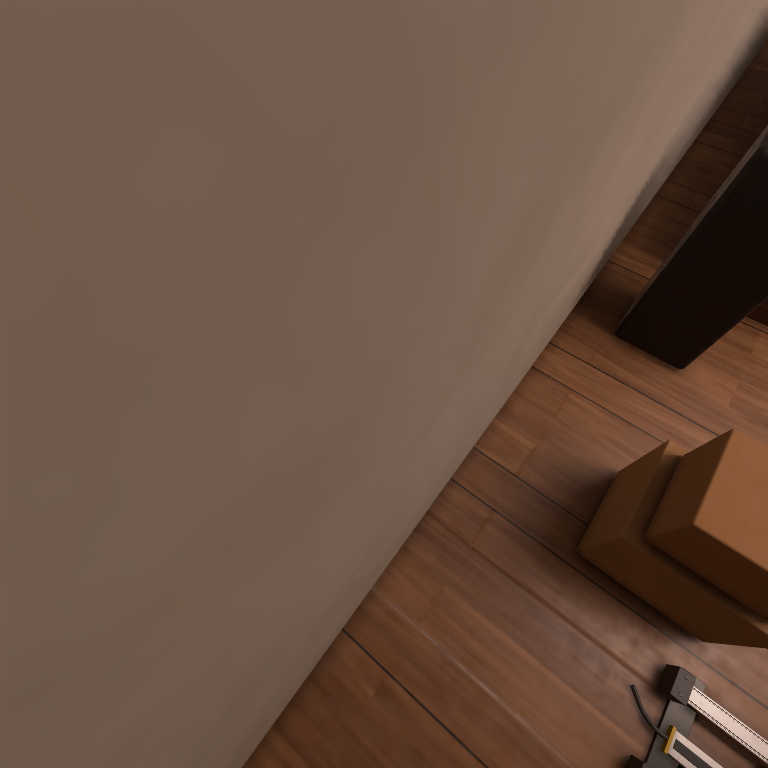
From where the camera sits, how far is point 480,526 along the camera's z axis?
4.037 ft

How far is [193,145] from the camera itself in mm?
91

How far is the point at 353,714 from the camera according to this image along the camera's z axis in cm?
102.4

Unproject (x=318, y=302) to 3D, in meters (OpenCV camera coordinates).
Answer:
(-0.026, -0.032, 0.164)

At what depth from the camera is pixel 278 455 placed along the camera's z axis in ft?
0.69

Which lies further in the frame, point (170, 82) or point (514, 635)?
point (514, 635)

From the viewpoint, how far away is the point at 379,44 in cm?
11.7

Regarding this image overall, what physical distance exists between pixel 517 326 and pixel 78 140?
635mm

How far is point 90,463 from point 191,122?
9.2 centimetres

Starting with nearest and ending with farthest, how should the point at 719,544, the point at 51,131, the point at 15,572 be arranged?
the point at 51,131
the point at 15,572
the point at 719,544

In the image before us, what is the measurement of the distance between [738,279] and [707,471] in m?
0.62

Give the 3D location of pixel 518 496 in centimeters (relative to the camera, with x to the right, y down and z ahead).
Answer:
(41.3, 34.5, 127.0)

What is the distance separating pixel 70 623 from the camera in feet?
0.49

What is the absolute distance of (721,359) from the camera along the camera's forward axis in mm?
1485

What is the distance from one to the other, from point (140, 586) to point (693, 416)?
165.9 cm

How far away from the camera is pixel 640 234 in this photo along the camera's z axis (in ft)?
5.89

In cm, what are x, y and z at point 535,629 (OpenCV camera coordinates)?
(40.3, 65.3, 110.1)

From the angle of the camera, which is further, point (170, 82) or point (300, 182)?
point (300, 182)

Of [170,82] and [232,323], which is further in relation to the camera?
[232,323]

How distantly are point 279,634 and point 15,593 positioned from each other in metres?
0.41

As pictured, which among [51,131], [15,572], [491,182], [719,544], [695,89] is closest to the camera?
[51,131]

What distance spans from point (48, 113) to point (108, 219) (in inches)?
0.78

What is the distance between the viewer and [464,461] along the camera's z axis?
132.7 centimetres
